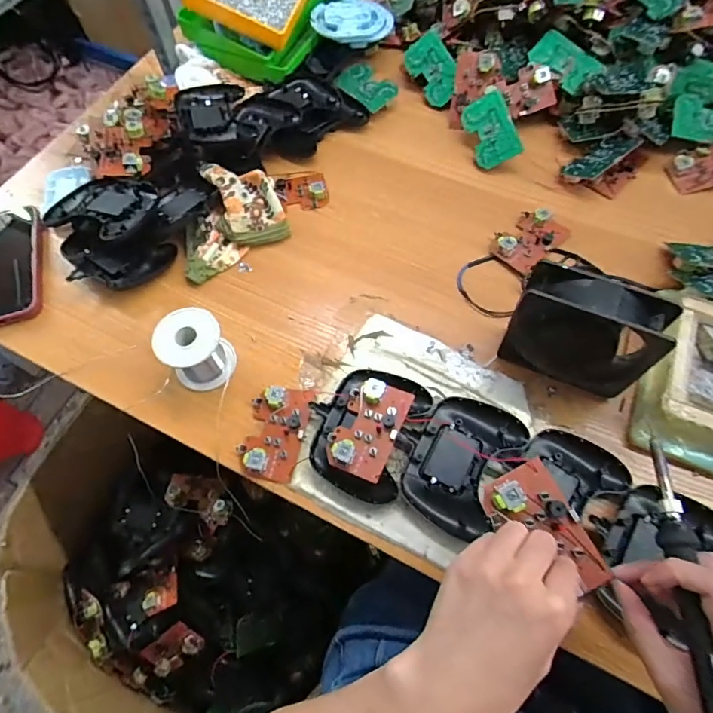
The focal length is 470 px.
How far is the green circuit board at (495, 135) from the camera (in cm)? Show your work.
Endpoints: (476, 99), (501, 164)
True size ≈ 9.1 cm
Size in the image = √((501 − 476)² + (164 − 99)²) = 70 px
Distance from the camera = focal length × true size ÷ size in the image = 470 × 9.1 ÷ 70 = 61.1 cm
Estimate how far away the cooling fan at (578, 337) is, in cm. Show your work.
Endpoints: (523, 286), (673, 348)
True size ≈ 14.9 cm
Size in the image = √((673 − 523)² + (348 − 286)²) = 162 px
Distance from the camera = focal length × true size ÷ size in the image = 470 × 14.9 ÷ 162 = 43.2 cm
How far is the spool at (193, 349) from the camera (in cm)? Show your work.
Endpoints: (171, 312), (217, 388)
True size ≈ 9.0 cm
Size in the image = √((217 − 171)² + (388 − 312)²) = 89 px
Distance from the camera = focal length × true size ÷ size in the image = 470 × 9.0 ÷ 89 = 47.5 cm
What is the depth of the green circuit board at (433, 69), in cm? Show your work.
Endpoints: (410, 45), (448, 105)
True size ≈ 9.9 cm
Size in the image = √((448 − 410)² + (105 − 45)²) = 71 px
Distance from the camera = focal length × true size ÷ size in the image = 470 × 9.9 ÷ 71 = 65.5 cm
